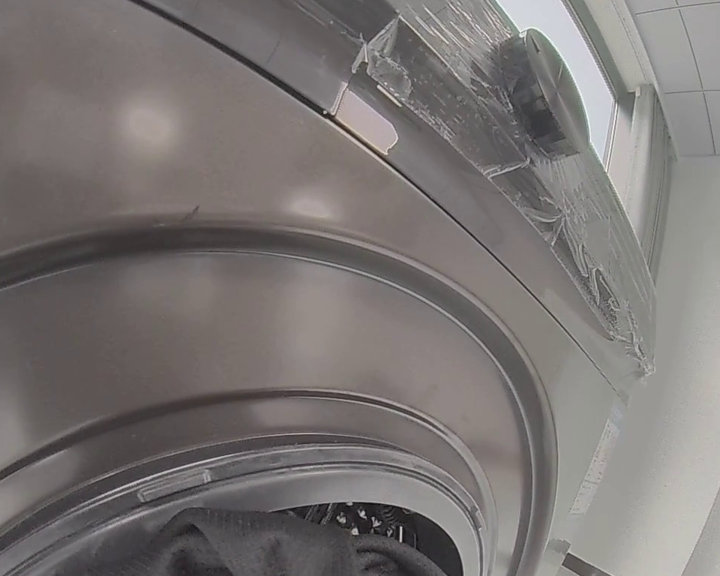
Any idea how far the surface at 542,265 is from the surface at 669,495?
[A] 0.611 metres
[B] 1.184 metres
[C] 2.293 metres
[D] 0.316 metres
Answer: [C] 2.293 metres
How much more remote from the camera is the surface at 669,495 than the surface at 356,48?
[A] 0.727 metres
[B] 1.422 metres
Answer: [B] 1.422 metres
Roughly how far is the surface at 406,226 from the surface at 204,287 in the actual scene?
[A] 0.164 metres
[B] 0.104 metres
[C] 0.066 metres
Answer: [C] 0.066 metres
Need depth of the surface at 542,265 from the camera.
[A] 0.180 metres
[B] 0.023 metres
[C] 0.091 metres
[D] 0.046 metres
Answer: [A] 0.180 metres
Looking at this photo, is the surface at 3,518 or the surface at 406,226 farther from where the picture was taken?
[A] the surface at 406,226
[B] the surface at 3,518
Answer: [A] the surface at 406,226
Give the depth of the surface at 160,244 relative to the camera.
[A] 0.091 metres
[B] 0.191 metres
Answer: [A] 0.091 metres
Please report the distance between the lens and the surface at 204,287.
[A] 0.103 metres
[B] 0.180 metres
Answer: [A] 0.103 metres
